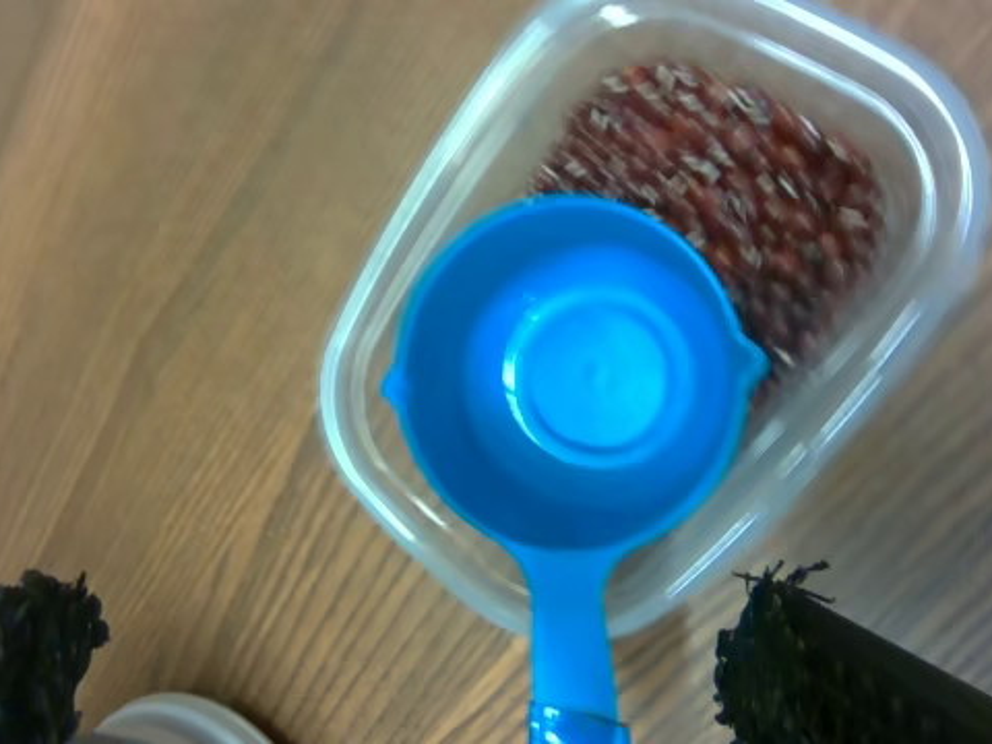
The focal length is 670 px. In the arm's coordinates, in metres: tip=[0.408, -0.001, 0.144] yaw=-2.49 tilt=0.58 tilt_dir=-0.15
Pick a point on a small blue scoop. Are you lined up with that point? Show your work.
Small blue scoop: pixel (577, 373)
Where the gripper would land: (570, 485)
Gap right in the picture ~ -0.003 m
Gap up in the picture ~ 0.031 m
Picture right, in the arm's axes = (cos(yaw), sin(yaw)) = (cos(-2.49), sin(-2.49)) = (-0.795, -0.606)
Picture up, in the arm's axes = (-sin(yaw), cos(yaw)) = (0.606, -0.795)
Move = gap right * picture right + gap up * picture up = -0.003 * (-0.795, -0.606) + 0.031 * (0.606, -0.795) = (0.021, -0.023) m
New position = tip + move = (0.408, -0.001) + (0.021, -0.023) = (0.429, -0.024) m
Distance to move = sqrt(0.021**2 + (-0.023)**2) = 0.031 m
Lined up (within 0.02 m)? 0.031 >= 0.02, so no
